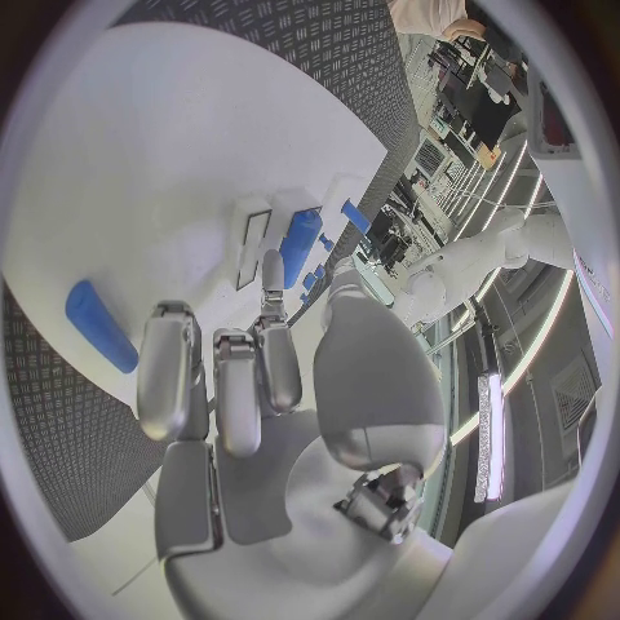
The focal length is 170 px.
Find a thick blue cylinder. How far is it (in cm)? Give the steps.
Position in the image: (304, 229)
Edge pixels: (282, 241), (308, 253)
Span in the image = sqrt((308 - 282)^2 + (253 - 241)^2) = 29 px
Real span ≈ 2.2 cm
Depth = focal length * real span / span in the image = 170 * 2.2 / 29 = 12.9 cm
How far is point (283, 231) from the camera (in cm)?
12.3
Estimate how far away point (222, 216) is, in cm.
9.0
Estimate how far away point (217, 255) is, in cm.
10.6
